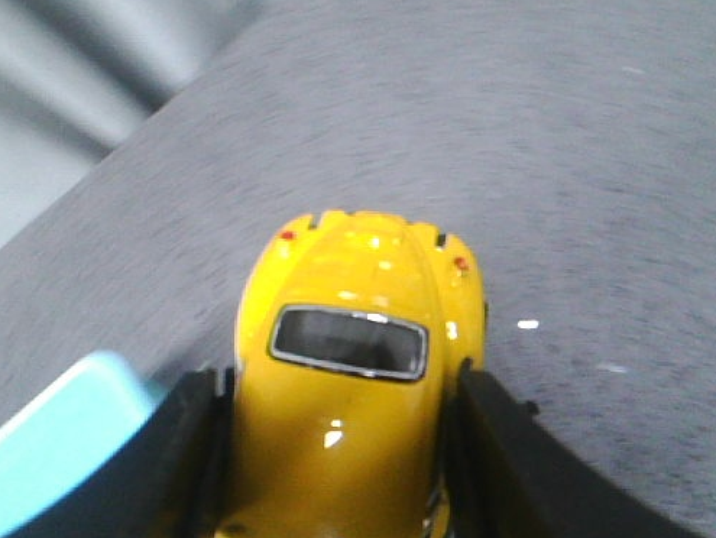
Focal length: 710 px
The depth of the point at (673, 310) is 305 millimetres.
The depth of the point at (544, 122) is 356 millimetres.
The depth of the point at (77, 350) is 390 millimetres.
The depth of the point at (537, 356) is 314 millimetres.
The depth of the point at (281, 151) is 399 millimetres.
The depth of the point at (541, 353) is 314 millimetres.
